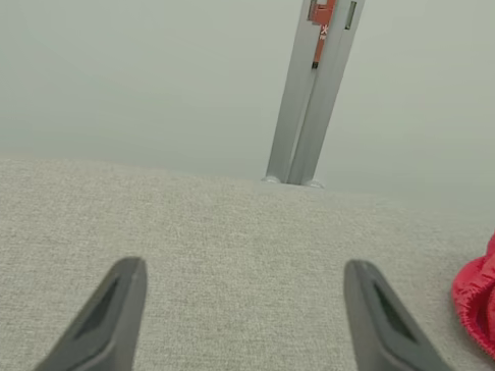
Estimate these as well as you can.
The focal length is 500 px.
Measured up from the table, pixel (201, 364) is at 0.0 cm.
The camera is 18.6 cm above the table.
